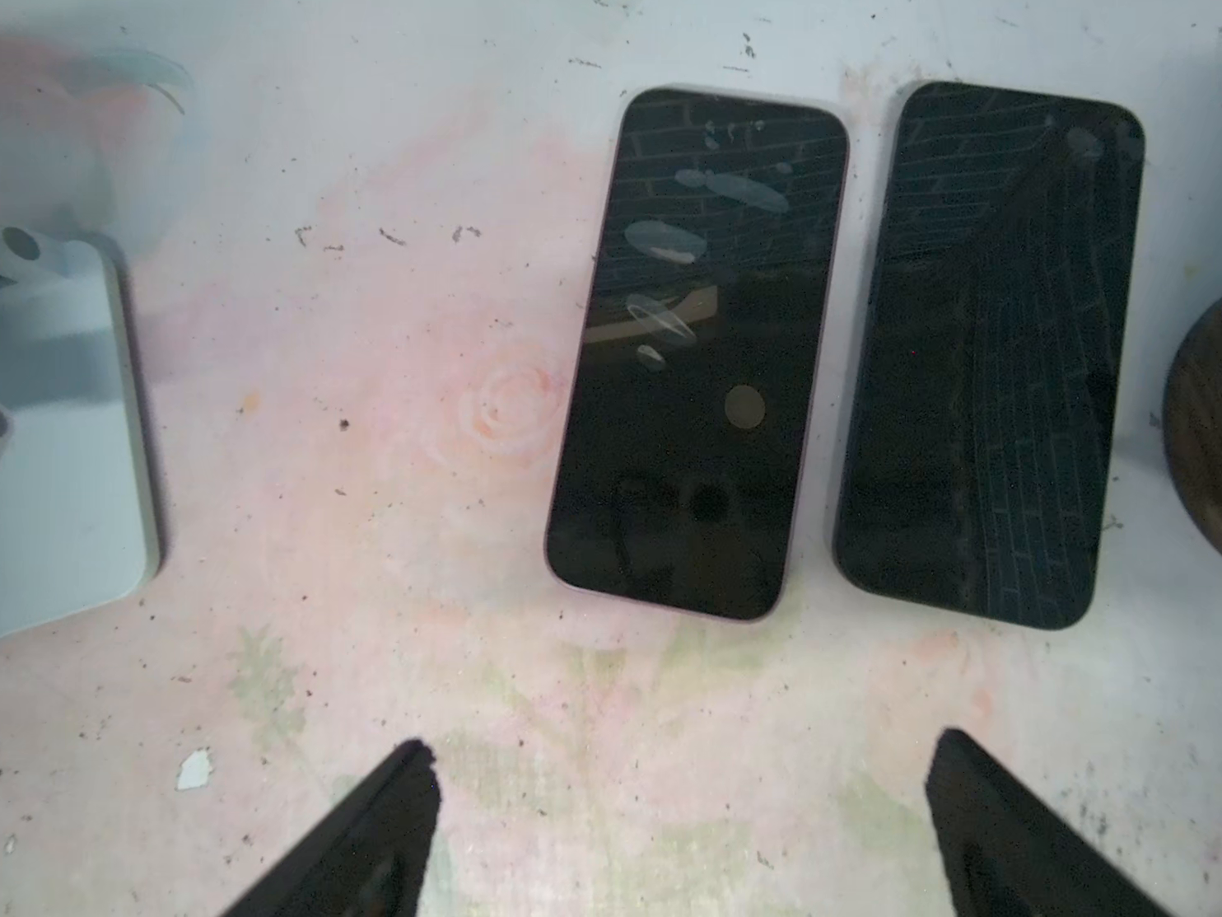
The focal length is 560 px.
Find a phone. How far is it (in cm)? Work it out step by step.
Position in the image: (669, 527)
Endpoints: (656, 603), (745, 99)
Span in the image = √((745 − 656)² + (603 − 99)²) = 512 px
Physical span ≈ 14.6 cm
Distance from the camera = focal length × physical span ÷ span in the image = 560 × 14.6 ÷ 512 = 16.0 cm
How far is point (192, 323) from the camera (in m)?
0.185
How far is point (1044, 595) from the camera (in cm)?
15.6
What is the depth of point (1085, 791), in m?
0.155
